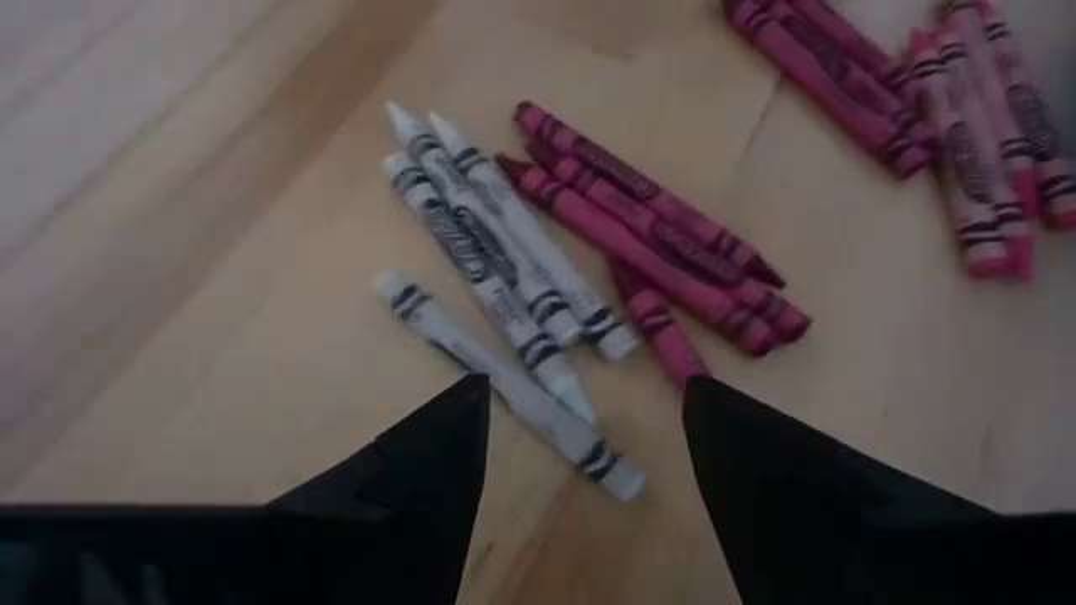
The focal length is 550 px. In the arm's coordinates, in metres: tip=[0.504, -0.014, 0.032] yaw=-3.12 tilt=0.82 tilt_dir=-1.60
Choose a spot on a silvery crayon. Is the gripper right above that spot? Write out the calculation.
Silvery crayon: at (607, 333)
Where the gripper would land: (580, 429)
Error right in the picture ≈ 0.007 m
Error up in the picture ≈ 0.024 m
Picture right, in the arm's axes = (cos(yaw), sin(yaw)) = (cos(-3.12), sin(-3.12)) = (-1.000, -0.022)
Picture up, in the arm's axes = (-sin(yaw), cos(yaw)) = (0.022, -1.000)
Move = error right × picture right + error up × picture up = 0.007 × (-1.000, -0.022) + 0.024 × (0.022, -1.000) = (-0.006, -0.024) m
Goal = tip + move = (0.504, -0.014) + (-0.006, -0.024) = (0.498, -0.038) m
Length of the move = √((-0.006)² + (-0.024)²) = 0.025 m
Lined up (within 0.02 m)? 0.025 ≥ 0.02, so no
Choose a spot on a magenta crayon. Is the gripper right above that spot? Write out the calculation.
Magenta crayon: at (727, 316)
Where the gripper would land: (580, 429)
Error right in the picture ≈ 0.038 m
Error up in the picture ≈ 0.029 m
Picture right, in the arm's axes = (cos(yaw), sin(yaw)) = (cos(-3.12), sin(-3.12)) = (-1.000, -0.022)
Picture up, in the arm's axes = (-sin(yaw), cos(yaw)) = (0.022, -1.000)
Move = error right × picture right + error up × picture up = 0.038 × (-1.000, -0.022) + 0.029 × (0.022, -1.000) = (-0.037, -0.030) m
Goal = tip + move = (0.504, -0.014) + (-0.037, -0.030) = (0.467, -0.044) m
Length of the move = √((-0.037)² + (-0.030)²) = 0.048 m
Lined up (within 0.02 m)? 0.048 ≥ 0.02, so no
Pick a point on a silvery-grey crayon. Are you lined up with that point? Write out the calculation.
Silvery-grey crayon: at (547, 419)
Where the gripper would land: (580, 429)
Error right in the picture ≈ -0.008 m
Error up in the picture ≈ 0.003 m
Picture right, in the arm's axes = (cos(yaw), sin(yaw)) = (cos(-3.12), sin(-3.12)) = (-1.000, -0.022)
Picture up, in the arm's axes = (-sin(yaw), cos(yaw)) = (0.022, -1.000)
Move = error right × picture right + error up × picture up = -0.008 × (-1.000, -0.022) + 0.003 × (0.022, -1.000) = (0.008, -0.003) m
Goal = tip + move = (0.504, -0.014) + (0.008, -0.003) = (0.512, -0.017) m
Length of the move = √(0.008² + (-0.003)²) = 0.009 m
Lined up (within 0.02 m)? 0.009 < 0.02, so yes
